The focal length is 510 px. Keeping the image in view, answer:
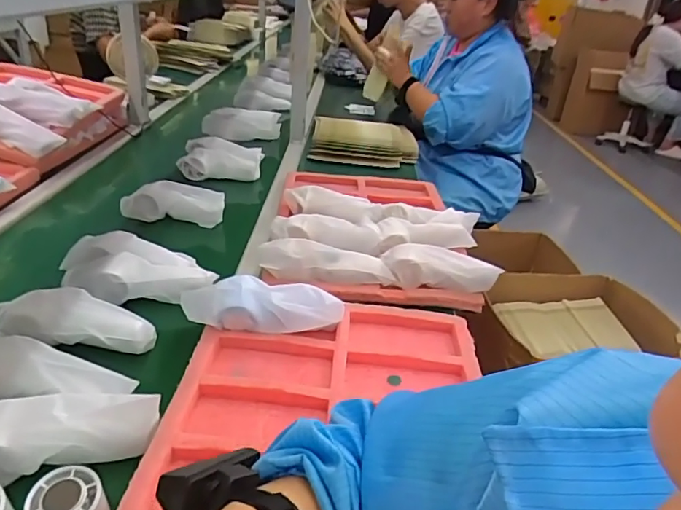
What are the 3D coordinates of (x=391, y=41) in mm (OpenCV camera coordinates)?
(148, -616, 1471)

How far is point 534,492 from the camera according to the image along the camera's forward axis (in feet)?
0.696

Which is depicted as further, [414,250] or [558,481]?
[414,250]

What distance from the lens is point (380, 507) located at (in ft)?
1.053

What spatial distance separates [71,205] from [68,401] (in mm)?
800

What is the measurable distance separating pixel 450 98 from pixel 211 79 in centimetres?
115.6

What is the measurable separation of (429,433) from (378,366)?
300 millimetres

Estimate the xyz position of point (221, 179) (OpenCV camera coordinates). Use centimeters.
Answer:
(-26.3, -16.7, 112.4)

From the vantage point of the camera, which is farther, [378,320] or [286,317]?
[378,320]

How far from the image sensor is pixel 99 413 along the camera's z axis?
0.473 meters

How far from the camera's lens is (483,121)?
4.688 ft

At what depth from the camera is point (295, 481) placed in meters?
0.352

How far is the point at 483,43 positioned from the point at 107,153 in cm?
107.3

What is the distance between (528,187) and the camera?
1.601 metres

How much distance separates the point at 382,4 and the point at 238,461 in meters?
2.214

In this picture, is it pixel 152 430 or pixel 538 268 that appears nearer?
pixel 152 430

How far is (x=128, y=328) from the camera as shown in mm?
611

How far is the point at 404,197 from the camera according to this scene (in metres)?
1.095

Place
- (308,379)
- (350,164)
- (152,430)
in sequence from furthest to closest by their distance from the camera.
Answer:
1. (350,164)
2. (308,379)
3. (152,430)

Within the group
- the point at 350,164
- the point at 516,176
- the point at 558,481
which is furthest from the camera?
the point at 516,176

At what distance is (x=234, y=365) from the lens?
0.586 metres

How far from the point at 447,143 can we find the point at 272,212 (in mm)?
716

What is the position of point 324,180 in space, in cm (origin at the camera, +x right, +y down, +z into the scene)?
(-3.5, -16.6, 113.3)
